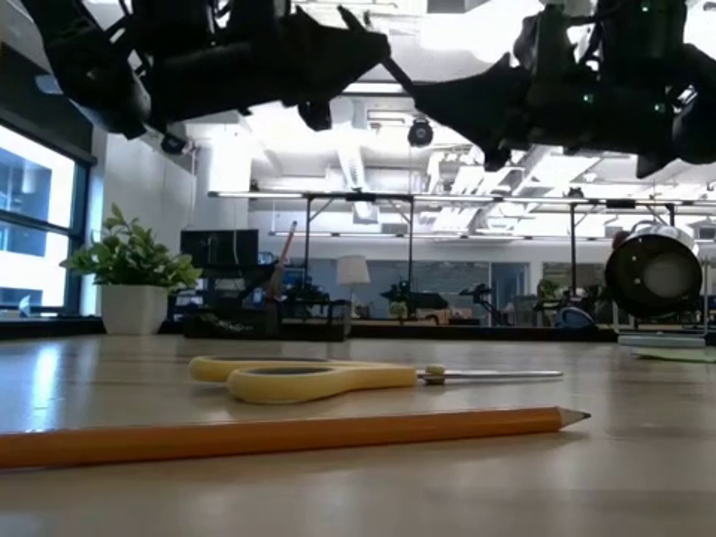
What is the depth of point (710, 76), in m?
0.373
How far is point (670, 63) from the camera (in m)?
0.405
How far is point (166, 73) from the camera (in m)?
0.418
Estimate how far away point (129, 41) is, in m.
0.401
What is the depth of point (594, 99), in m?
0.394
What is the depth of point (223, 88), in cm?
41.6
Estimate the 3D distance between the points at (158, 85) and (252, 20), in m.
0.130
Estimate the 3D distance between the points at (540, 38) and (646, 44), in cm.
13.1
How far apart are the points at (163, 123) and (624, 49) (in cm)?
39.8
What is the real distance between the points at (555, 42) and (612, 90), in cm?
9.7
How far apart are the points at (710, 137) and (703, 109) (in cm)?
2.3
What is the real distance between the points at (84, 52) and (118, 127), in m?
0.068
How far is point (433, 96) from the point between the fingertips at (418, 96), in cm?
1.6
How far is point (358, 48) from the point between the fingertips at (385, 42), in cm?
2.8
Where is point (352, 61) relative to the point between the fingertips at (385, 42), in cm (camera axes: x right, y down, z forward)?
-2.8, 2.1, -0.9
